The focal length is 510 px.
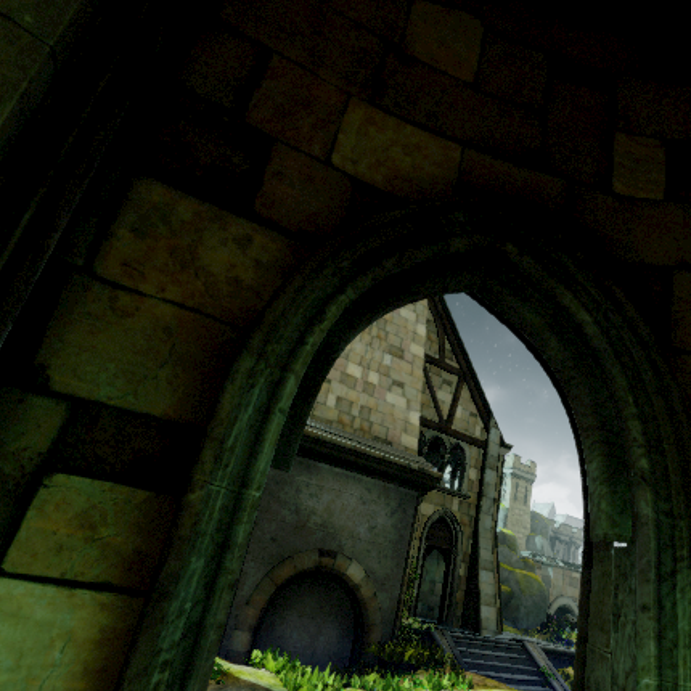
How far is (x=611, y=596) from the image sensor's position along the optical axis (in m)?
1.92

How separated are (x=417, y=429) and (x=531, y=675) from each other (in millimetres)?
8292

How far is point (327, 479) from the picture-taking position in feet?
41.3

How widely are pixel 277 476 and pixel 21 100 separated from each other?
37.0 feet

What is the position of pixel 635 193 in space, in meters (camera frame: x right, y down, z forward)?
(1.41, -0.73, 2.36)

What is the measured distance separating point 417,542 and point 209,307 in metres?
16.6

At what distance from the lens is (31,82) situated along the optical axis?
1.39 meters

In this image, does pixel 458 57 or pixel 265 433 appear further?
pixel 458 57

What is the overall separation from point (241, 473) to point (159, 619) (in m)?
0.45

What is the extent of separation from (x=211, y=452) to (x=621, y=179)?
7.32 feet

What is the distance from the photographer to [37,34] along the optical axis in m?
1.42

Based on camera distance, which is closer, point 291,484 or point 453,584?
point 291,484

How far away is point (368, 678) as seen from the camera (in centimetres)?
1063

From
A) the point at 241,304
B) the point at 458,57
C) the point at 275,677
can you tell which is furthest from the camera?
the point at 275,677

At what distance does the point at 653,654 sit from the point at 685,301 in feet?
4.65

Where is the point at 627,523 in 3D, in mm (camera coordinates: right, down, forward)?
(1117, 703, 1869)

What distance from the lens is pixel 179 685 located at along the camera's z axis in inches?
57.0

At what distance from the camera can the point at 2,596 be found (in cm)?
138

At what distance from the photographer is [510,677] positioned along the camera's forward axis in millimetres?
13761

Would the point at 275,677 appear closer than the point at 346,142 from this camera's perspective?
No

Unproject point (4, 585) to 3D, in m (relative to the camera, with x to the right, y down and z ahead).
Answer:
(-0.85, 0.61, 1.39)

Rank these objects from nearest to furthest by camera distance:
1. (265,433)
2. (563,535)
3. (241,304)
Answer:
1. (265,433)
2. (241,304)
3. (563,535)

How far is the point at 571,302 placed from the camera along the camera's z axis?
210 cm
